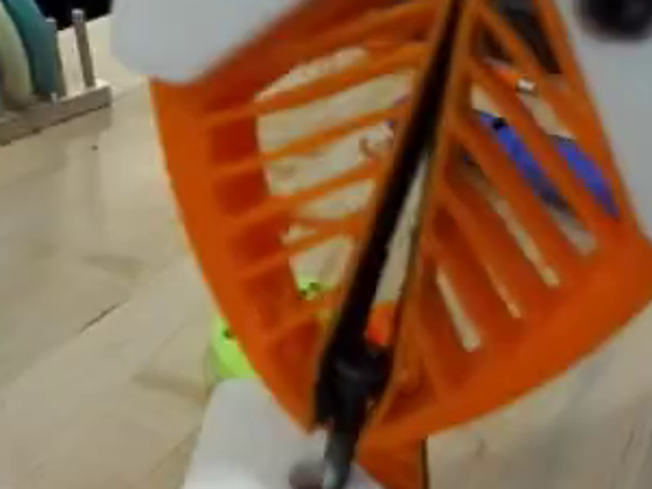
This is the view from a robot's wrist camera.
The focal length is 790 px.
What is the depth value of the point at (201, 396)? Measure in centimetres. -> 38.9
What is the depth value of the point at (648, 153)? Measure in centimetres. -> 10.3
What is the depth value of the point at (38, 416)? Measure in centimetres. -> 37.6
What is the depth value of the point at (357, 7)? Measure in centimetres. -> 12.7
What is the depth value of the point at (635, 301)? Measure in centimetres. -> 12.0
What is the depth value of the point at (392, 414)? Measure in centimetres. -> 15.0
